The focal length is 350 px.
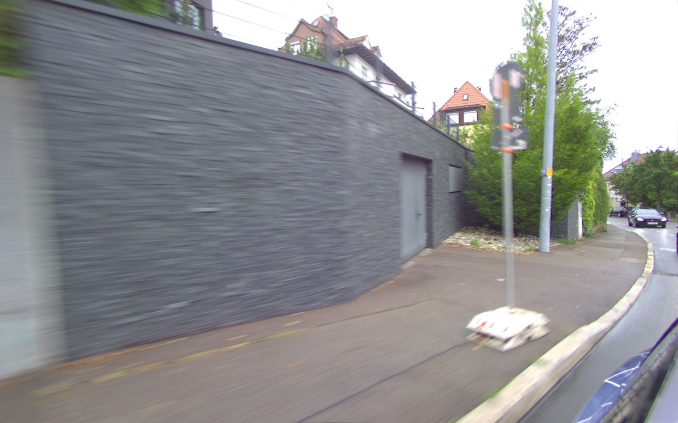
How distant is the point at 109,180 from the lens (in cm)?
298

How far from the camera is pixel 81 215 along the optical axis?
9.31ft

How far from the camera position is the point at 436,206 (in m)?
9.51

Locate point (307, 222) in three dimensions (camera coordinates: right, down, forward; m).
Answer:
(-0.33, 0.17, 4.25)

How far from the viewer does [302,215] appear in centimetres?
419

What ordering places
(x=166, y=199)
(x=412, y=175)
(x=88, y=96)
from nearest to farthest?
(x=88, y=96) < (x=166, y=199) < (x=412, y=175)

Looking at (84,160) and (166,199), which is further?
(166,199)

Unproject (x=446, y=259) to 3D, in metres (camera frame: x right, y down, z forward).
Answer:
(2.60, 1.16, 8.11)

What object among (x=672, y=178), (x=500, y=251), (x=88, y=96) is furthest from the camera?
(x=672, y=178)

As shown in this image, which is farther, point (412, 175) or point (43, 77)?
point (412, 175)

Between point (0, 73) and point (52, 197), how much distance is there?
0.97 metres

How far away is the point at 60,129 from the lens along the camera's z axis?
273cm

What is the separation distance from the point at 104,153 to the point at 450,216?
10.4 m

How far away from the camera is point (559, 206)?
446 inches

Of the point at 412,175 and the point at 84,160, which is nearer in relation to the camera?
the point at 84,160

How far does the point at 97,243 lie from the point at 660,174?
202 feet

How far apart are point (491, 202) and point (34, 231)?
12.3 meters

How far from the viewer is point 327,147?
14.5ft

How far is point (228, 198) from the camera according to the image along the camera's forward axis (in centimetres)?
364

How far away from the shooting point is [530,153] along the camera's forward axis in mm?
11468

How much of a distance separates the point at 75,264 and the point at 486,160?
1278 centimetres

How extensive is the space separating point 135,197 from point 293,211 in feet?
5.46

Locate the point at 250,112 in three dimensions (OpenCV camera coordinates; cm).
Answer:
(-90, -98, 374)
